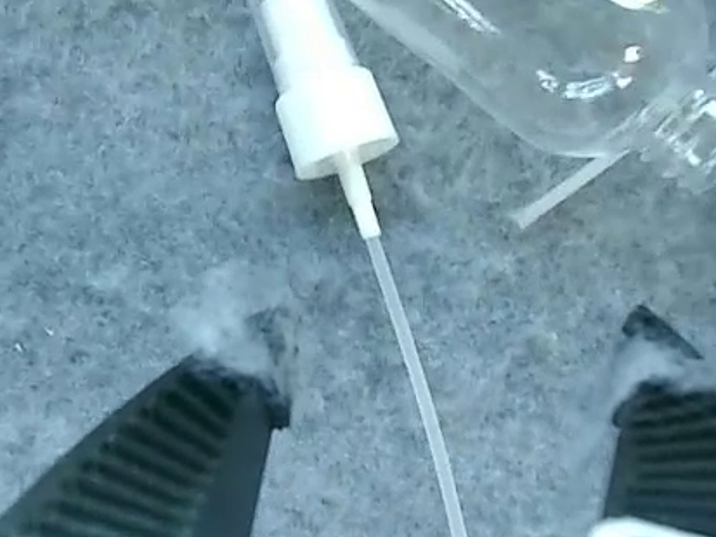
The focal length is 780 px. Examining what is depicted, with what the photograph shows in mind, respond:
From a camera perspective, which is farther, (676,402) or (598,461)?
(598,461)

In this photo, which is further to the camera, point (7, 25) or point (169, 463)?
point (7, 25)

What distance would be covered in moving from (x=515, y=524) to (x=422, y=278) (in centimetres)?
5.5

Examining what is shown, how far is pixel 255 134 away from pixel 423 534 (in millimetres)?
96

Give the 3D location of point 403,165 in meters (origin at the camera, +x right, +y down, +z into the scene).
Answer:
(0.010, -0.023, 0.175)

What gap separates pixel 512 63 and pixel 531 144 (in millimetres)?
19

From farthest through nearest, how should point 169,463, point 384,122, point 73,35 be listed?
point 73,35 → point 384,122 → point 169,463

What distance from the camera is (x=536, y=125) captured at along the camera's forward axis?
0.172 m

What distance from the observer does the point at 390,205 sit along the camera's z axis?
0.176 m

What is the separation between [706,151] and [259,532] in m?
0.128

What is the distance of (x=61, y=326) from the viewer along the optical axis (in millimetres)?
185

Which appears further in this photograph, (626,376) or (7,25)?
(7,25)

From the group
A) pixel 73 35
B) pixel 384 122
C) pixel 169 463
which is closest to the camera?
pixel 169 463

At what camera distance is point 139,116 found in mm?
183

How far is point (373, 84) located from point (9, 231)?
96 millimetres

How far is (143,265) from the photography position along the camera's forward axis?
0.182 m

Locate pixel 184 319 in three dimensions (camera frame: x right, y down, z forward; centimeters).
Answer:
(-4.0, 1.2, 18.1)

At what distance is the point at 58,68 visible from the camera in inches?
7.29

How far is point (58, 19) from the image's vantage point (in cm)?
18.5

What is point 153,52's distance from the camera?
18.2 cm

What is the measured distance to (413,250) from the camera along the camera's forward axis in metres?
0.175

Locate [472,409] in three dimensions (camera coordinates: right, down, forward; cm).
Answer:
(2.5, 3.0, 17.4)

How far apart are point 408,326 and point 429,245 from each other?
1.9cm
